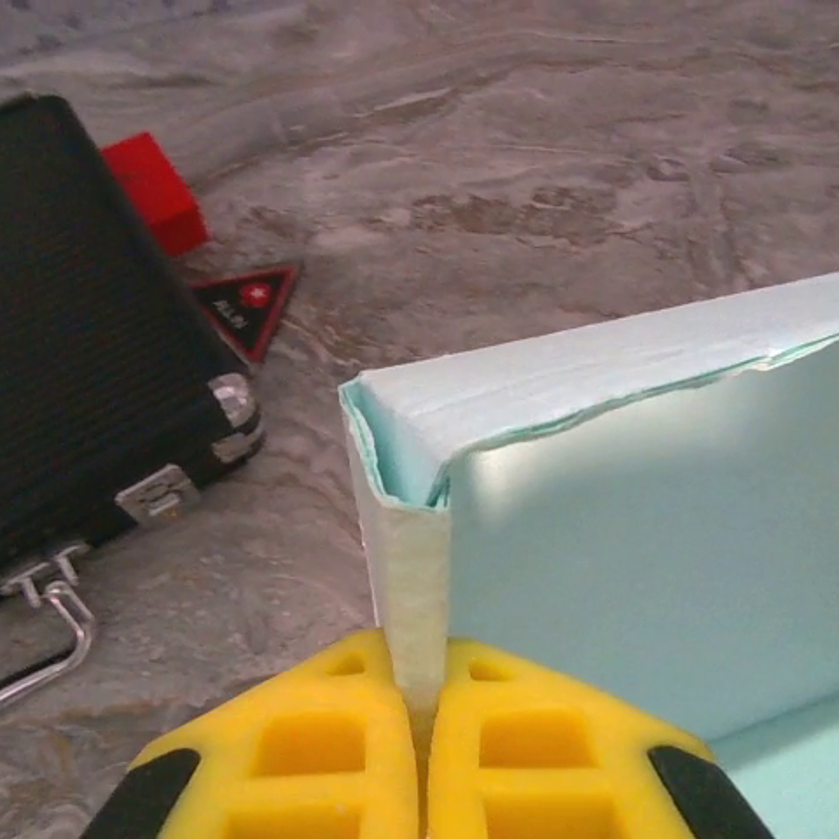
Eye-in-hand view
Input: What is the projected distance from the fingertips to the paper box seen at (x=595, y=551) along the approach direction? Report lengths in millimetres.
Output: 37 millimetres from the fingertips.
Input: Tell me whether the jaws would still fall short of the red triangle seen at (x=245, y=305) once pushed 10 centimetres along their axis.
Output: yep
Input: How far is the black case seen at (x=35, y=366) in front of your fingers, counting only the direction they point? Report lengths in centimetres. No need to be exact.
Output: 18 centimetres from the fingertips.
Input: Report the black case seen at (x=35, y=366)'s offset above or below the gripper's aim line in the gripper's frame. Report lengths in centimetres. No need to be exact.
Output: Move the gripper 2 centimetres down.
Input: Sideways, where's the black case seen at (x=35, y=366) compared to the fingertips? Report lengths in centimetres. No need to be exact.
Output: Best guess: 15 centimetres to the left.
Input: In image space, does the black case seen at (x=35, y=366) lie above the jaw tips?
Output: Yep.
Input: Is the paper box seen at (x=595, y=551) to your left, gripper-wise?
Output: nope
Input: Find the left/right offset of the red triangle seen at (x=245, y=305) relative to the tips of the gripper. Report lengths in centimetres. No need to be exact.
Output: Maybe 9 centimetres to the left.
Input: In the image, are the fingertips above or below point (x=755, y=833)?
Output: The fingertips appear above point (x=755, y=833) in the image.
